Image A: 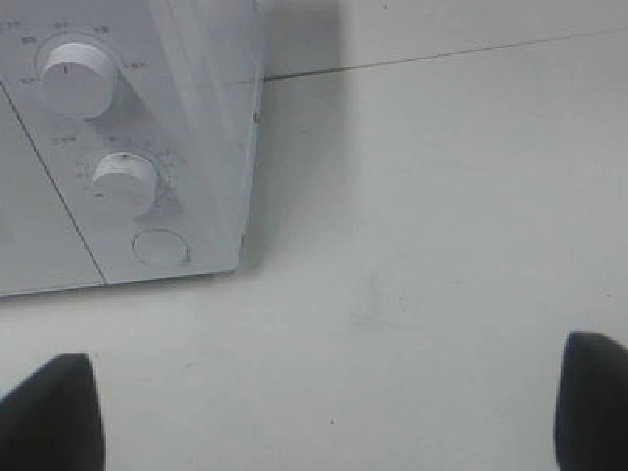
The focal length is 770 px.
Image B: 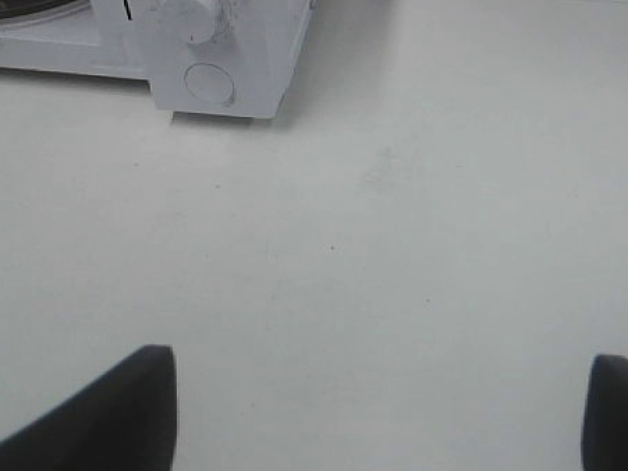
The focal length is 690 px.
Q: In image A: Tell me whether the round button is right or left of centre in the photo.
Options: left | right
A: left
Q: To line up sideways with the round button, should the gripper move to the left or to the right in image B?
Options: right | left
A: left
